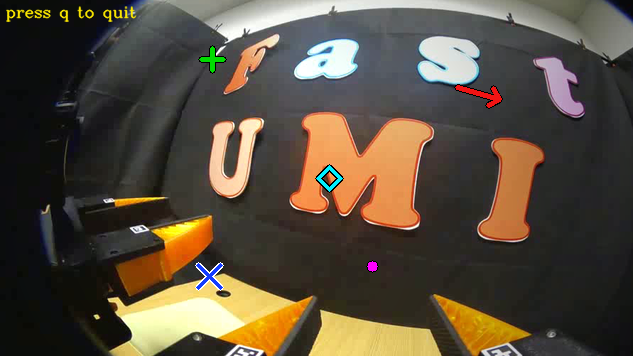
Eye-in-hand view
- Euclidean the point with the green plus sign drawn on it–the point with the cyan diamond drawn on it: 109.2 cm.
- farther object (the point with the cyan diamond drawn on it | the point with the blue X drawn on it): The point with the blue X drawn on it.
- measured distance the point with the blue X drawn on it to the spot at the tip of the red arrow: 116.9 cm.
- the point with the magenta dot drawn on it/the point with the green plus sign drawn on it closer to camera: The point with the magenta dot drawn on it.
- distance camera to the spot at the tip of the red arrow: 42.1 cm.
